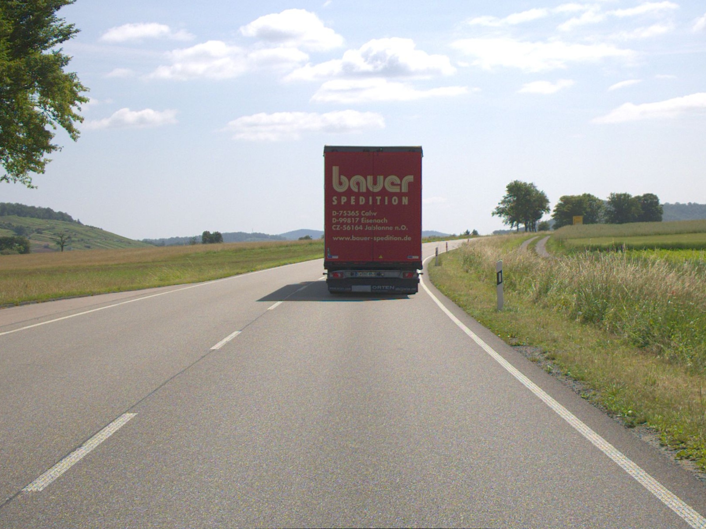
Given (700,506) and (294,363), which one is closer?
(700,506)

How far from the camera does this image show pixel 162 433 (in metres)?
11.9

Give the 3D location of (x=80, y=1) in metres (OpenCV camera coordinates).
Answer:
(-6.38, -6.13, 35.50)

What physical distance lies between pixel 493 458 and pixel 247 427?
8.10 ft

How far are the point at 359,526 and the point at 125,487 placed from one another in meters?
1.89

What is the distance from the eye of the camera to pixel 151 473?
994cm

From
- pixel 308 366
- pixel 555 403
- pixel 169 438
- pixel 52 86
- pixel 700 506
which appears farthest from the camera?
pixel 52 86

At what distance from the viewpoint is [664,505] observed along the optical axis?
8.76m

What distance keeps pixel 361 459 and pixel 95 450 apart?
1959 mm

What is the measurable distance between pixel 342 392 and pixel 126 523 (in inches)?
281

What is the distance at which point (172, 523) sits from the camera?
8.06 m

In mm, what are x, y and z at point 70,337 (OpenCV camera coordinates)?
(-4428, 1148, 23769)

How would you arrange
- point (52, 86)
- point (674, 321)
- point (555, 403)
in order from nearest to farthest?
1. point (555, 403)
2. point (674, 321)
3. point (52, 86)

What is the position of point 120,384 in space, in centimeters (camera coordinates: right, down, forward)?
(-244, 125, 1589)

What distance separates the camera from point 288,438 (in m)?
11.6

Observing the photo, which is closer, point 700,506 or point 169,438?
point 700,506

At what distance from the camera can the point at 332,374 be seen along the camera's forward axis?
1719 centimetres

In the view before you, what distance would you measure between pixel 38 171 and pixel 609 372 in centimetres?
2916

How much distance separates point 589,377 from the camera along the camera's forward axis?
55.1ft

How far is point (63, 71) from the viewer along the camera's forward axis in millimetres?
37072

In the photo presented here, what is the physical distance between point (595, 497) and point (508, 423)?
12.1ft

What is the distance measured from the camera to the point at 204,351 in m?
20.3
